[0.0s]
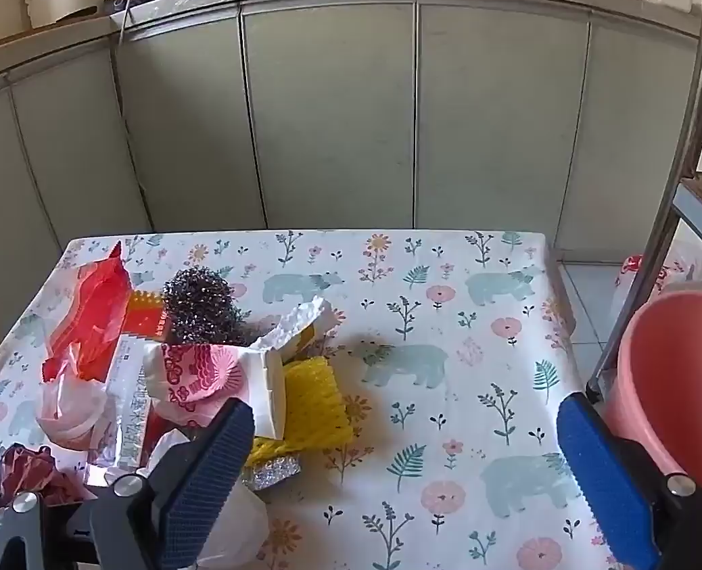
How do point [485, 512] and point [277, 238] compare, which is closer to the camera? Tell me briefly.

Going with point [485, 512].

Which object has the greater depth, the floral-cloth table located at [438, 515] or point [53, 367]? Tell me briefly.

Point [53, 367] is further away.

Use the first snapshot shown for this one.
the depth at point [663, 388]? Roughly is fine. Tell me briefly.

It's 31 cm away.

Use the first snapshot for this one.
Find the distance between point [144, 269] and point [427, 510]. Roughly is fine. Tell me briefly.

It's about 34 cm.

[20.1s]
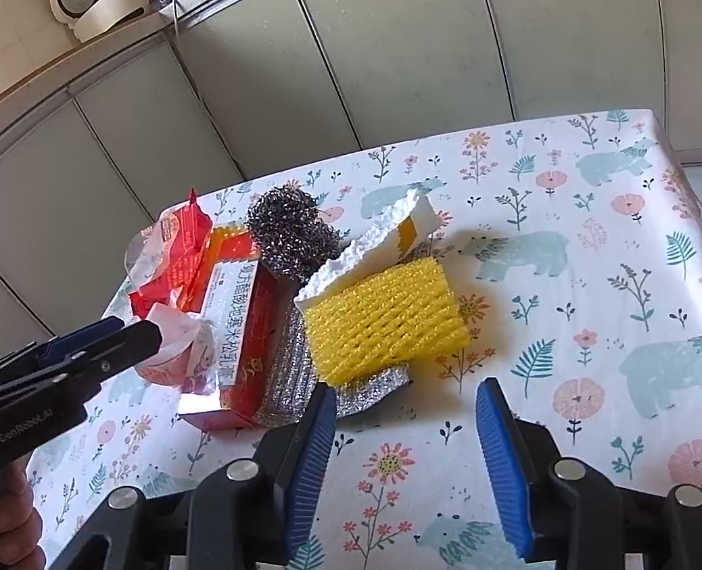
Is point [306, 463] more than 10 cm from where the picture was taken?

no

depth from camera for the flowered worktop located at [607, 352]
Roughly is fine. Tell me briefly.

16 cm or so.

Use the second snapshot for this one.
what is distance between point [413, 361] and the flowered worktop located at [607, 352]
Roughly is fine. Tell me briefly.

Just about 10 cm.

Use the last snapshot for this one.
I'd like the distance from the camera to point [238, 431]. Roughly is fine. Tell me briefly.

Point [238, 431] sits about 22 cm away.

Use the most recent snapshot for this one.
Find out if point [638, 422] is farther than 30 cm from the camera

no

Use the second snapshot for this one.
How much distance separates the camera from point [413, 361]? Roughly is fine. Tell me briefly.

I'd say 21 cm.

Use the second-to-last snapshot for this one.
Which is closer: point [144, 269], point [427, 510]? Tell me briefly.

Point [427, 510], by the look of it.

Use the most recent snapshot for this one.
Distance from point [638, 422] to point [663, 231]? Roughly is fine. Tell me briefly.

Roughly 12 cm in a straight line.

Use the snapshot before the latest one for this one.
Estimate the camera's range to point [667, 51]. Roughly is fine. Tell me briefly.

Depth: 66 cm.

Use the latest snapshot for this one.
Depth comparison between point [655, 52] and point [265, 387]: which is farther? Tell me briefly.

Point [655, 52], it's more distant.

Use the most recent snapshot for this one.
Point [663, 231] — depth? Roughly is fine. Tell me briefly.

19 cm or so.

